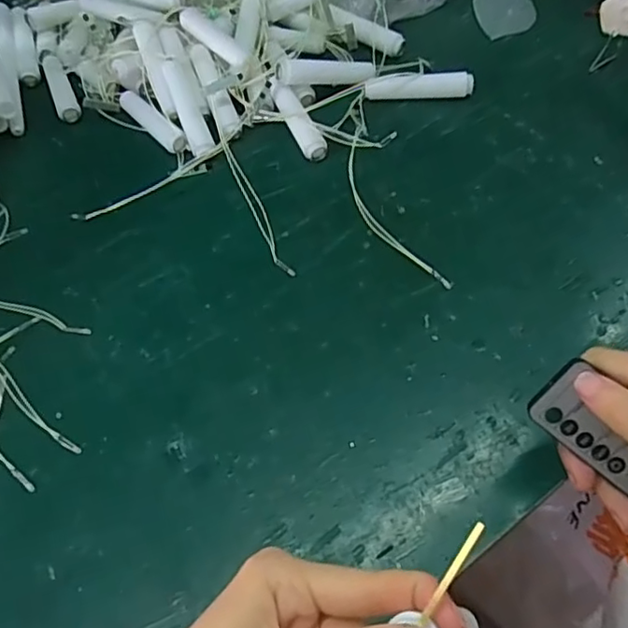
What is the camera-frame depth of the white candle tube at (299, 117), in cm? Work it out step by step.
Edge pixels: (275, 79), (321, 160)
Actual size across the view ≈ 7.6 cm
Apparent size = √((321 − 275)² + (160 − 79)²) = 93 px
Focal length ≈ 600 px
Depth = focal length × actual size ÷ apparent size = 600 × 7.6 ÷ 93 = 49.0 cm
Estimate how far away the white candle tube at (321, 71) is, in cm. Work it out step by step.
Edge pixels: (277, 72), (376, 72)
Actual size across the view ≈ 8.4 cm
Apparent size = 376 − 277 = 99 px
Depth = focal length × actual size ÷ apparent size = 600 × 8.4 ÷ 99 = 50.9 cm
